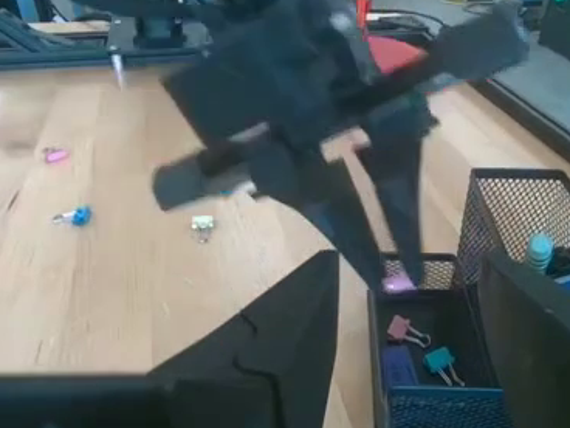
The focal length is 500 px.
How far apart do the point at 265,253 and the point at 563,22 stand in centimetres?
359.0

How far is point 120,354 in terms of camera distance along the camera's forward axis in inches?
11.89

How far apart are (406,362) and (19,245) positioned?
27.6cm

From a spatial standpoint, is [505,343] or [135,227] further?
[135,227]

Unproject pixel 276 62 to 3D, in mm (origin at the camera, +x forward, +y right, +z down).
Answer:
(180, -3, -54)

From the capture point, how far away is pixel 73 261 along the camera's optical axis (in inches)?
14.44

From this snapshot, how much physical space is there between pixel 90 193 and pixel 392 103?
303 millimetres

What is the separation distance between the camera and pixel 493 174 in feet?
0.838

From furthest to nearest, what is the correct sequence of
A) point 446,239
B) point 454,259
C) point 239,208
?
1. point 239,208
2. point 446,239
3. point 454,259

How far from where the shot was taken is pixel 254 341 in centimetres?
6.8

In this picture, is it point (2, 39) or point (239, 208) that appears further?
point (2, 39)

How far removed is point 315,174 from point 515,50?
0.332 feet

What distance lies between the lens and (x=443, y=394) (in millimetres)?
213

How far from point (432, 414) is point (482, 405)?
0.023 m

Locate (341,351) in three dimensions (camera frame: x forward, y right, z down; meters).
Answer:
(0.296, 0.034, 0.080)

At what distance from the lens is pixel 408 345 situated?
0.290 metres

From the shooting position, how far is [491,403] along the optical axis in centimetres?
21.3

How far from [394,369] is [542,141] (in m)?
0.336

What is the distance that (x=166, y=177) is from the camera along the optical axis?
25.1 centimetres

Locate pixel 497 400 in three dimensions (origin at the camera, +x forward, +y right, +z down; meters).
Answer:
(0.211, 0.093, 0.082)

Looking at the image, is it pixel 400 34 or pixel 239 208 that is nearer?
pixel 239 208

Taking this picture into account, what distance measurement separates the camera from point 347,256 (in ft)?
0.810

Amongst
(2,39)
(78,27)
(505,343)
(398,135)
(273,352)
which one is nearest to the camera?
(273,352)
